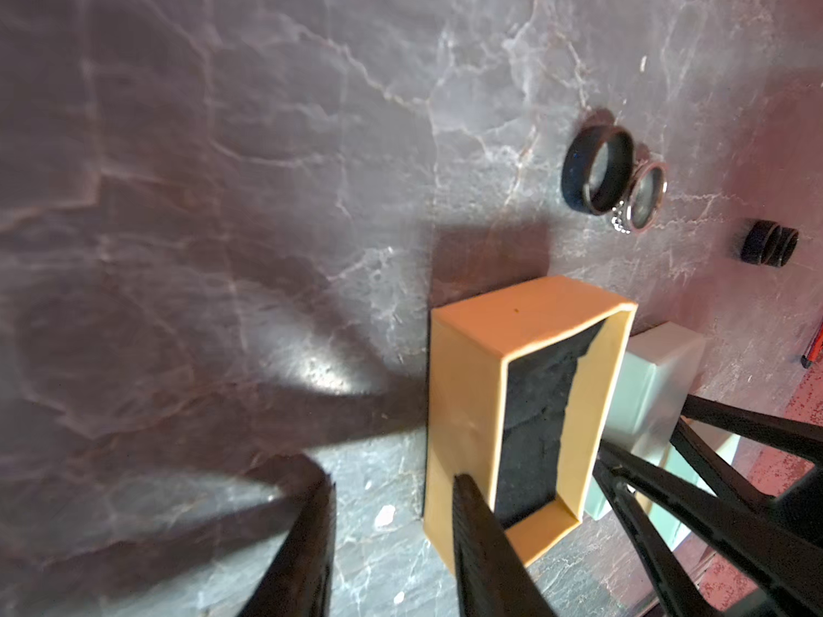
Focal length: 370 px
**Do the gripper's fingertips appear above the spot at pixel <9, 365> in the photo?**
no

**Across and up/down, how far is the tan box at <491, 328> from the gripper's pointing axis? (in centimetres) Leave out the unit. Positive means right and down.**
2.3, -4.1

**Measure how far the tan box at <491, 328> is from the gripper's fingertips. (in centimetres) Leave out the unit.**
4.8

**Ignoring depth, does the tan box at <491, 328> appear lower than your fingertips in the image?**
no

